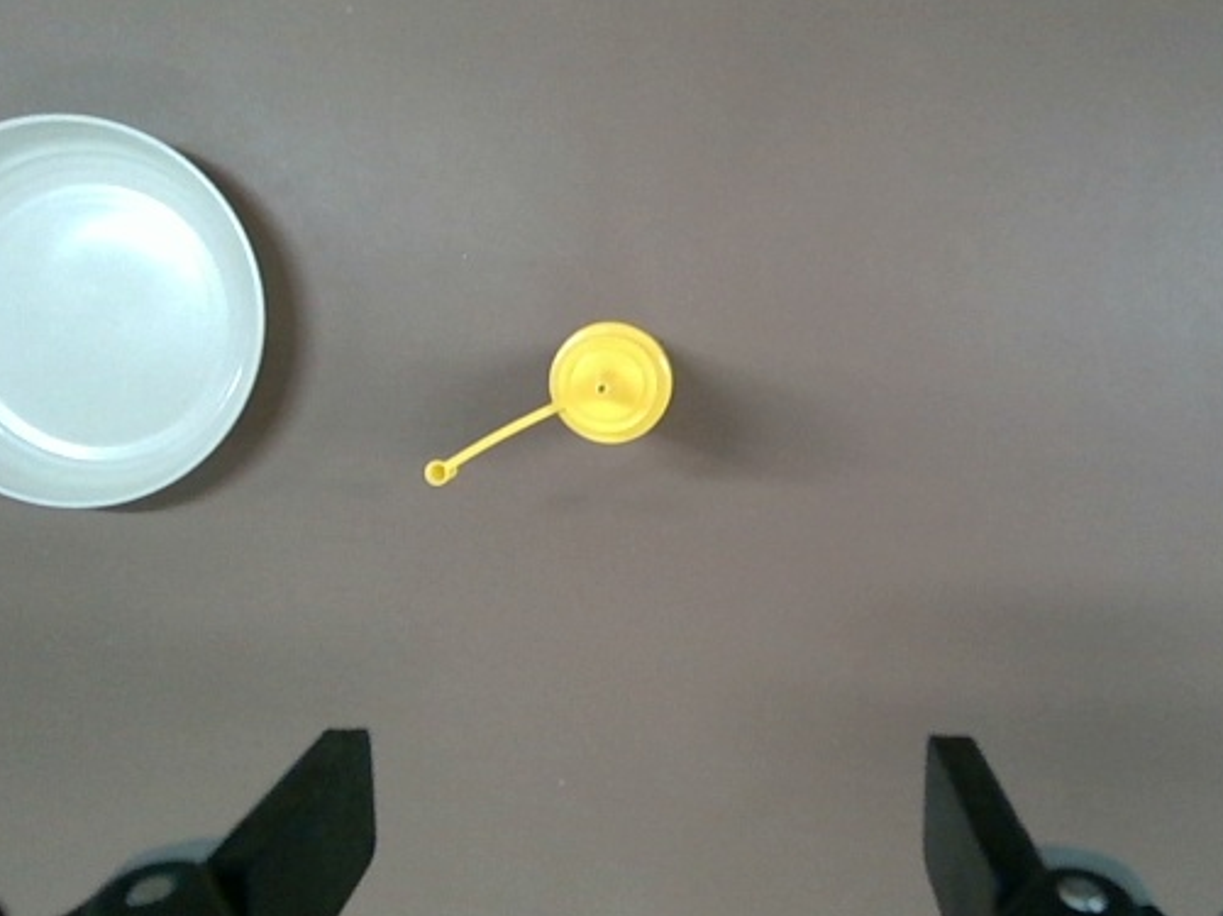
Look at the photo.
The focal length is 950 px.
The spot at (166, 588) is 0.0 cm above the table.
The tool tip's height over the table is 35.1 cm.
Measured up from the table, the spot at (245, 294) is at 1.7 cm.
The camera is 51.1 cm above the table.
